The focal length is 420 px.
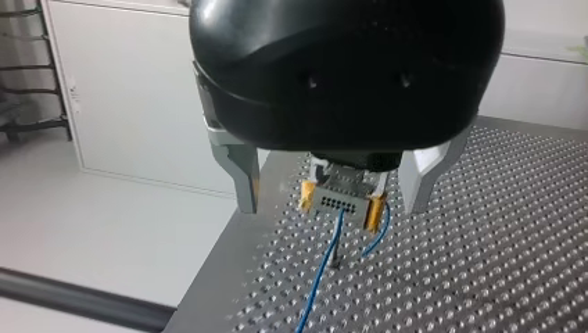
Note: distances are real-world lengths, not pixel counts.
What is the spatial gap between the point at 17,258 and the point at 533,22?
1732mm

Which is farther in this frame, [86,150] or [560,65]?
[86,150]

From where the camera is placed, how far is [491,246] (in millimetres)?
511

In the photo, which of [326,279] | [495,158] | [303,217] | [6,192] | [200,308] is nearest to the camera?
[200,308]

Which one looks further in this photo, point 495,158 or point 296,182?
point 495,158

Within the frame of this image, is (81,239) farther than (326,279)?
Yes

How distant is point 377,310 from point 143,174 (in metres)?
1.55

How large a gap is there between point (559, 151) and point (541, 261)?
1.119 feet

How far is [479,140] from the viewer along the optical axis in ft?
2.51

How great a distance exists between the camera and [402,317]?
1.337ft

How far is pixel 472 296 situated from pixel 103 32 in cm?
147.3

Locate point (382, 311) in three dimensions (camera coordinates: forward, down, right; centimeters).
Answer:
(41.1, 12.8, 8.1)

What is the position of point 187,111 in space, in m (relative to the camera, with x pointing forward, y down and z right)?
(1.569, -0.252, -0.412)

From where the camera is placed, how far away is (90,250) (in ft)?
4.75

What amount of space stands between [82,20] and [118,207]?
0.69 metres

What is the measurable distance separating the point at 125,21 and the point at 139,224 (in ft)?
2.35

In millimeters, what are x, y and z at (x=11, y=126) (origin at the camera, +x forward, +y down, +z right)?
(1908, -238, -1297)

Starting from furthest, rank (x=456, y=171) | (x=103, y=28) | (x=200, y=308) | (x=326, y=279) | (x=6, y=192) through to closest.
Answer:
1. (x=6, y=192)
2. (x=103, y=28)
3. (x=456, y=171)
4. (x=326, y=279)
5. (x=200, y=308)

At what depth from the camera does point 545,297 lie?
444 mm

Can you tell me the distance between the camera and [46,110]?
1957mm

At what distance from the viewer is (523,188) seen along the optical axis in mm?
633

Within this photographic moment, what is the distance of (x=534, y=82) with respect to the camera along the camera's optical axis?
1.20 m

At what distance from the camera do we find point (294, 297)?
41.7 centimetres
